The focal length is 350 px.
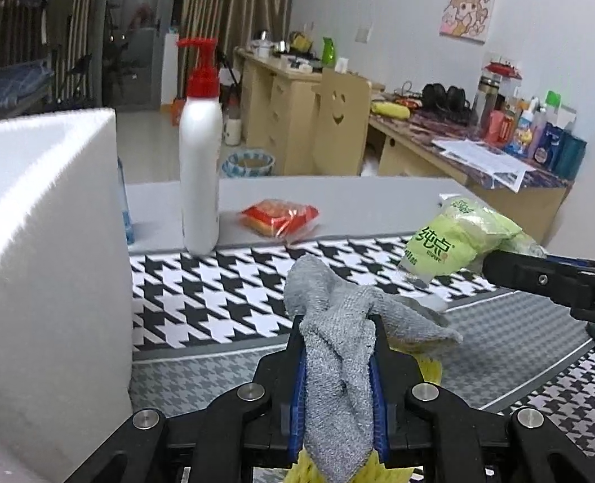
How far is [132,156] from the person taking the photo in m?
2.34

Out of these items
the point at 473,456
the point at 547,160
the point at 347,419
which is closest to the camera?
the point at 473,456

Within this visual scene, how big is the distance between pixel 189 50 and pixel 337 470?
3.73 m

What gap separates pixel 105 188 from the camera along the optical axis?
16.8 centimetres

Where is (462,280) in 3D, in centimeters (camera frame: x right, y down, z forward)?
(18.1, 4.4, 35.1)

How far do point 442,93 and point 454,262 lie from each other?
4.134 feet

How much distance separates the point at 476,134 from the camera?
1.04 metres

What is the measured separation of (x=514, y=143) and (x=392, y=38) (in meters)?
1.12

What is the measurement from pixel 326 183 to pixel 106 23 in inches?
147.23

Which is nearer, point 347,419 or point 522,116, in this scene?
point 347,419

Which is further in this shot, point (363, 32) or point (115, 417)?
point (363, 32)

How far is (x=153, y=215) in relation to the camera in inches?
15.06

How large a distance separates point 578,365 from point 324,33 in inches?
112.34

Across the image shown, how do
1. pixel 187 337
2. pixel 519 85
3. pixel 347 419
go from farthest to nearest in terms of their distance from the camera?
1. pixel 519 85
2. pixel 187 337
3. pixel 347 419

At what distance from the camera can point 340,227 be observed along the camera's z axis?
1.355ft

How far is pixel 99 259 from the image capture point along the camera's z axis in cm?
15.8

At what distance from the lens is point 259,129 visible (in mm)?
2480

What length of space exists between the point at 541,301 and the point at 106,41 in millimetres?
4064

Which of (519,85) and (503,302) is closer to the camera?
(503,302)

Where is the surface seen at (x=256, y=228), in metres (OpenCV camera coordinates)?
(-0.045, -0.014, 0.375)

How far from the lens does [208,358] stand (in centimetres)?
23.8

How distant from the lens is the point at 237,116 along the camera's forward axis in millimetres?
2690

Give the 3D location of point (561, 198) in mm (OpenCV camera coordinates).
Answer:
(876, -142, 910)
